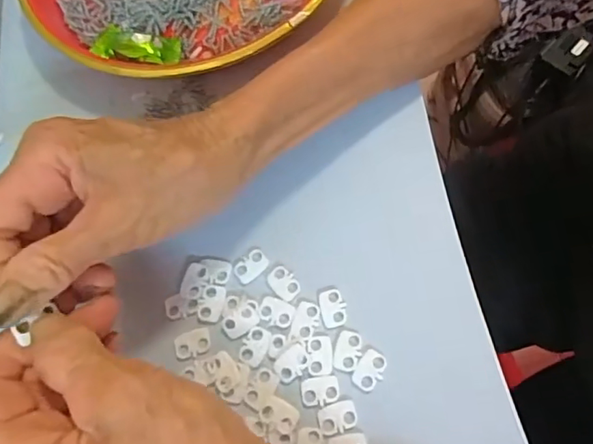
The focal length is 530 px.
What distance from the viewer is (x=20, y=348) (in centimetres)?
22.3

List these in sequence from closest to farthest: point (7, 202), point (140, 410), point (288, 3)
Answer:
point (140, 410), point (7, 202), point (288, 3)

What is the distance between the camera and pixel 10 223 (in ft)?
0.747

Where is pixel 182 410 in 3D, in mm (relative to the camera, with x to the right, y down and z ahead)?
(-38, 64, 194)

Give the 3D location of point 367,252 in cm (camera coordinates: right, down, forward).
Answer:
(3.8, 1.5, 27.8)

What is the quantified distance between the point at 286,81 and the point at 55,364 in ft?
0.488

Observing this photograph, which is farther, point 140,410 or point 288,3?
point 288,3

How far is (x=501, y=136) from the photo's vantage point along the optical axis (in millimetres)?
727

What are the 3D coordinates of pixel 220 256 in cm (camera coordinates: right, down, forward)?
(-3.9, 1.7, 29.1)

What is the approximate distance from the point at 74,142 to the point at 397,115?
167 mm

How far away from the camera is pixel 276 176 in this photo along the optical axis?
298 mm

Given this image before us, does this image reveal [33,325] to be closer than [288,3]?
Yes

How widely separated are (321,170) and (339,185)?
0.014 m

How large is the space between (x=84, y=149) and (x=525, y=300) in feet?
1.369

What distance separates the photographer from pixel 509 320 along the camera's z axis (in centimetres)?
49.2

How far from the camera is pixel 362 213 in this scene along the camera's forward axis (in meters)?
0.285

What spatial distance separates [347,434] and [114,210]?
0.144 metres

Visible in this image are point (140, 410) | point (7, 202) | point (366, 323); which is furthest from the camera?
point (366, 323)

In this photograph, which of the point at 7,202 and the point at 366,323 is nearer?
the point at 7,202

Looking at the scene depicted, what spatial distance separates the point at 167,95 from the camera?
32.8 centimetres

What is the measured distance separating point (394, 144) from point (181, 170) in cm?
12.5

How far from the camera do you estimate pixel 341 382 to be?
260 mm

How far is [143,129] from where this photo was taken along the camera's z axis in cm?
23.3
